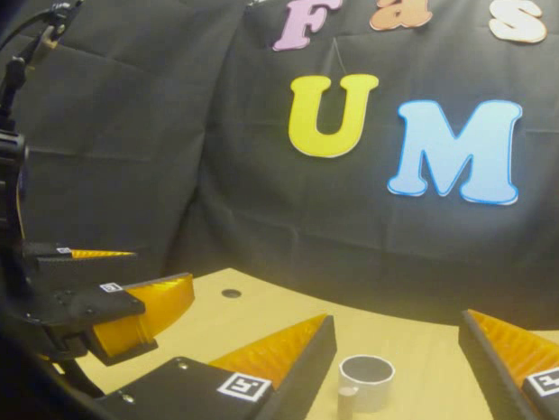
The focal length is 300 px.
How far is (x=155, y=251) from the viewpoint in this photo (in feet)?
3.407

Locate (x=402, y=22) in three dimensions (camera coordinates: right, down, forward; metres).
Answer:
(0.384, -0.796, 0.800)

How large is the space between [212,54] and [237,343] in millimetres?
1284

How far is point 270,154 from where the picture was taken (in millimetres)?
1028

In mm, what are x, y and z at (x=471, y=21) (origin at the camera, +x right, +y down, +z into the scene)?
(587, -753, 637)

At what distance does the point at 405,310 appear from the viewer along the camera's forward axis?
0.727 metres

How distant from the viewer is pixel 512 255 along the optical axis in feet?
1.797

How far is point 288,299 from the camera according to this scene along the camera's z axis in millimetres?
743

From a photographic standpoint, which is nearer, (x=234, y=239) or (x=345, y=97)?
(x=345, y=97)

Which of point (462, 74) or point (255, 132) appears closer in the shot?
point (462, 74)

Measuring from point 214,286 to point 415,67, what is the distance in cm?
96.6

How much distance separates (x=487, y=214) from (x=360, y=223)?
0.364m

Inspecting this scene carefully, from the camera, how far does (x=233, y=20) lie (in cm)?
122.5

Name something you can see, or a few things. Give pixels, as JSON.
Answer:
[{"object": "cup", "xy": [366, 381]}]

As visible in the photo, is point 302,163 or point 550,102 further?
point 302,163

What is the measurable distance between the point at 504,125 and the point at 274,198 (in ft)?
2.523

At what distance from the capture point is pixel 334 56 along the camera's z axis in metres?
0.945

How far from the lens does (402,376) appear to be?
40.3cm
